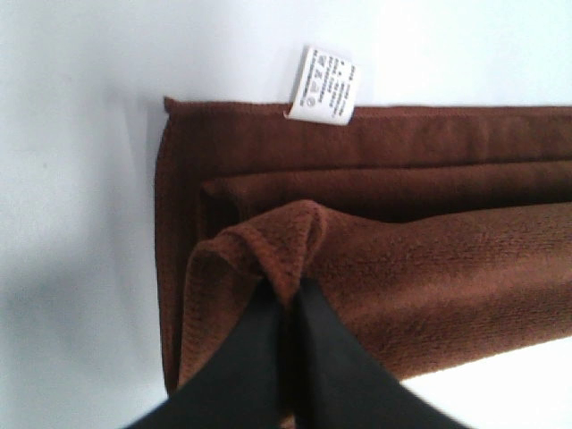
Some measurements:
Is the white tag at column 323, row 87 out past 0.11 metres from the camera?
Yes.
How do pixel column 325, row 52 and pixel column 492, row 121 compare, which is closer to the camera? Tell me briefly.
Going with pixel column 325, row 52.
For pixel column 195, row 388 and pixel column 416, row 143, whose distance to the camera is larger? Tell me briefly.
I'd go with pixel column 416, row 143.
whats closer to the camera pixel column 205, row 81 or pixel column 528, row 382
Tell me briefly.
Closer: pixel column 205, row 81
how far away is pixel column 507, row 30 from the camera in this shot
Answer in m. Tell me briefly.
That's 0.250 metres.
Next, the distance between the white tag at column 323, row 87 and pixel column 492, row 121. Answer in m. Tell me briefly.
About 0.106 metres.
